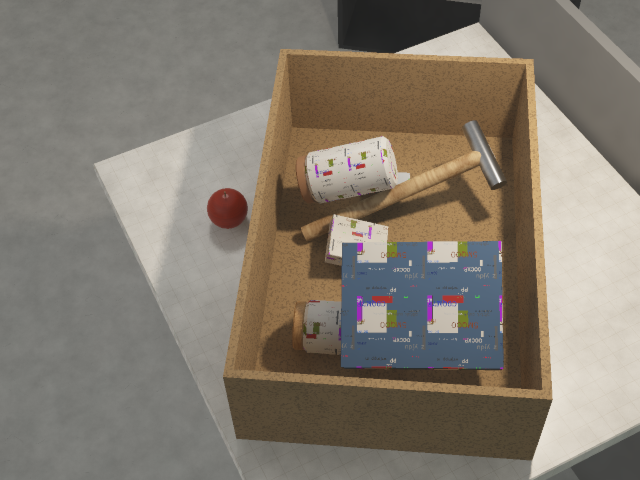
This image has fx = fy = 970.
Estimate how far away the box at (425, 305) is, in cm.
127.1
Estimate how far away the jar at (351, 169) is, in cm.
146.0
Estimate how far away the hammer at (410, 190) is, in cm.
148.1
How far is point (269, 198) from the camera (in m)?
1.44
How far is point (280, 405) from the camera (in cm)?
124.3
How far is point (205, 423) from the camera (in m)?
2.36
